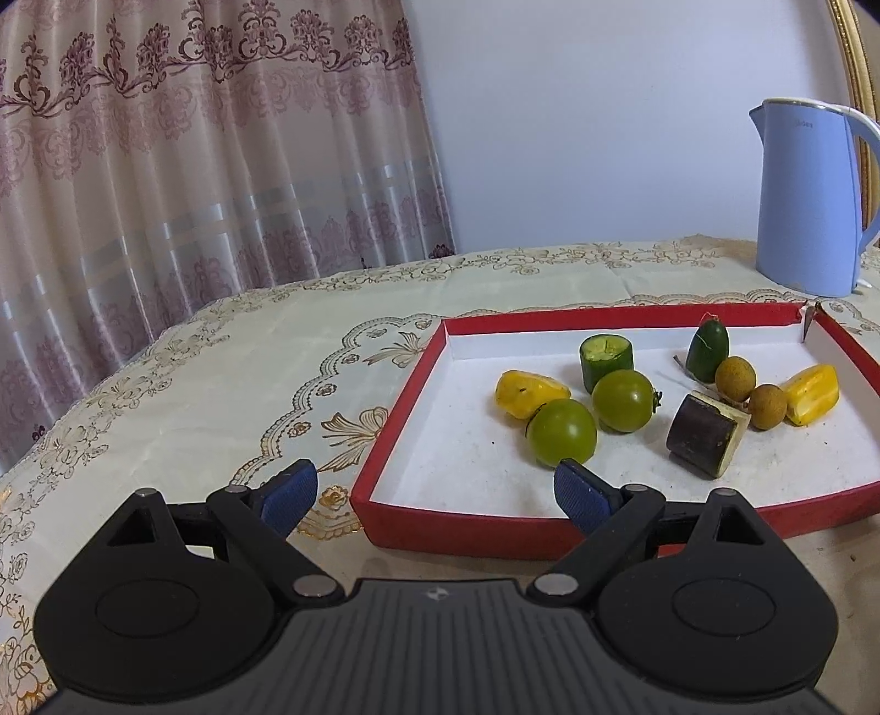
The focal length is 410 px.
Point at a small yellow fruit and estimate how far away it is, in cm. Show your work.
Position in the image: (521, 393)
Edge pixels: (525, 419), (537, 374)
Size in the image = √((537 - 525)² + (419 - 374)²) = 47 px
Actual size ≈ 2.6 cm
Depth = focal length × actual size / size in the image = 410 × 2.6 / 47 = 22.7 cm
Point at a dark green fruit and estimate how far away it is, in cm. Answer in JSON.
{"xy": [710, 346], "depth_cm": 22.4}
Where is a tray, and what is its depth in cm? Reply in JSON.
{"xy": [450, 477], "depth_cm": 21.4}
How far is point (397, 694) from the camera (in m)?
0.039
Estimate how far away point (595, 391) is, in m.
0.209
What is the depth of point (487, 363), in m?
0.312
